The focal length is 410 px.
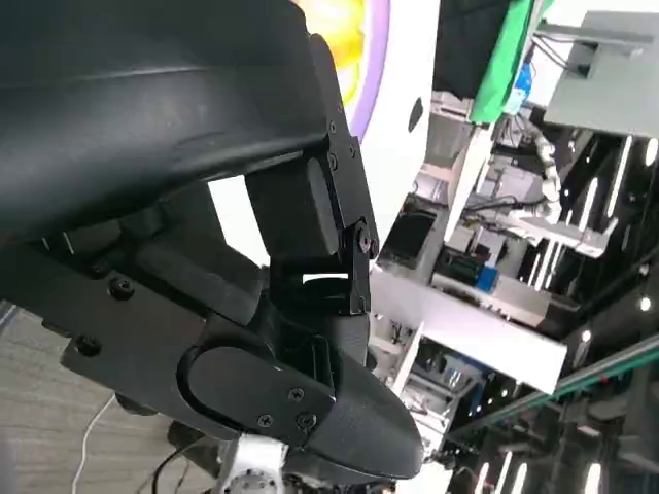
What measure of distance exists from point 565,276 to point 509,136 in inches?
117.07

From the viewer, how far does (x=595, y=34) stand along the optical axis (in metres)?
1.248

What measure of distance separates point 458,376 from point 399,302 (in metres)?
1.869

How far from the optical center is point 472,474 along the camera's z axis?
4648mm

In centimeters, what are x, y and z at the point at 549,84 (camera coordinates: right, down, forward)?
(86.7, -66.6, 162.5)

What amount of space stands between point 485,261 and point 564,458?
7.637 ft

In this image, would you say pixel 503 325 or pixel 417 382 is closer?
pixel 503 325

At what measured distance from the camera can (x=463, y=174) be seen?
1278 mm

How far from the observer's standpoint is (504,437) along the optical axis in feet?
15.223

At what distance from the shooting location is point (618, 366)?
3238mm

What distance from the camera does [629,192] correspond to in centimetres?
440.5

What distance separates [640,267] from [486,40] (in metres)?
3.889

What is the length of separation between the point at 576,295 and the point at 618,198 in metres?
1.226

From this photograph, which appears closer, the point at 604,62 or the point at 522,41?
the point at 522,41

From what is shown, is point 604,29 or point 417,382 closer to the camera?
point 604,29

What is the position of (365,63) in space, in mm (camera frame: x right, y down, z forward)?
(27, -170, 369)

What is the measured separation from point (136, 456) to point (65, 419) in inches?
20.16

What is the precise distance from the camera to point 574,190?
495.9cm

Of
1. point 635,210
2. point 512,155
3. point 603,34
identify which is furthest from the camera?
point 635,210

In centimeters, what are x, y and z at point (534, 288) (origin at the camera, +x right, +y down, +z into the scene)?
(244.4, 49.2, 493.6)

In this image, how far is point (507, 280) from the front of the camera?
16.555 feet

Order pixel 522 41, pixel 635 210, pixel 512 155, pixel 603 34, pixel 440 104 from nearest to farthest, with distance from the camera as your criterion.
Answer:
pixel 522 41 < pixel 440 104 < pixel 603 34 < pixel 512 155 < pixel 635 210

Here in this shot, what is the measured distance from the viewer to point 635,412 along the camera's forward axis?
286.7cm
